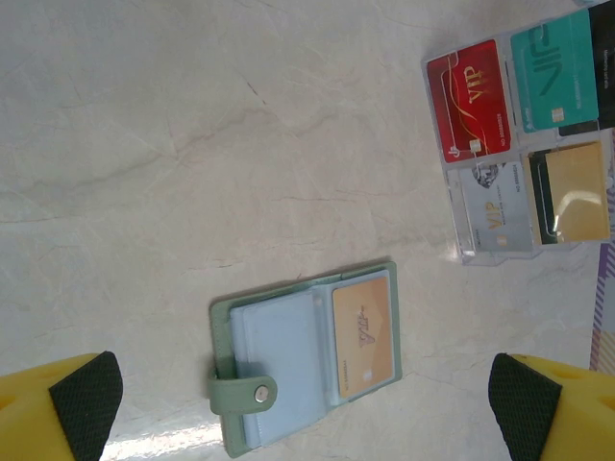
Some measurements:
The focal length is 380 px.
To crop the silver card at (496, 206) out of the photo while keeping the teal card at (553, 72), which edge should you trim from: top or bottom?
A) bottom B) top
A) bottom
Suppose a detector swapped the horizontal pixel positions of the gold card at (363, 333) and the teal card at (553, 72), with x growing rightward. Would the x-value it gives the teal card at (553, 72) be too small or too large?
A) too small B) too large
A) too small
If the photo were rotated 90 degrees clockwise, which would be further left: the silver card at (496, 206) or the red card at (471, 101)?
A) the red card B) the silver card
B) the silver card
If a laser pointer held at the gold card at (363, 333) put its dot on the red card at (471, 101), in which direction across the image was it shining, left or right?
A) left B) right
B) right
